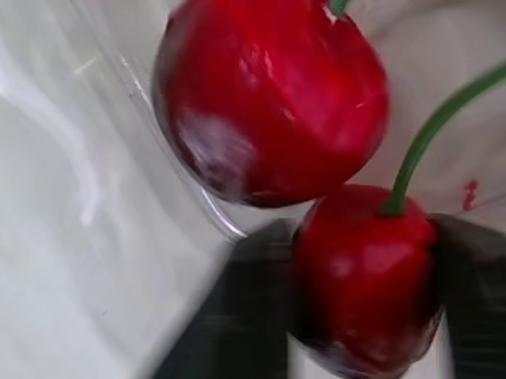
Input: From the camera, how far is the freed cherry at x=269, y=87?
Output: 7.4 centimeters
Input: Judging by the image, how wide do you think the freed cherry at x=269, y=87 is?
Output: 2.9 centimeters
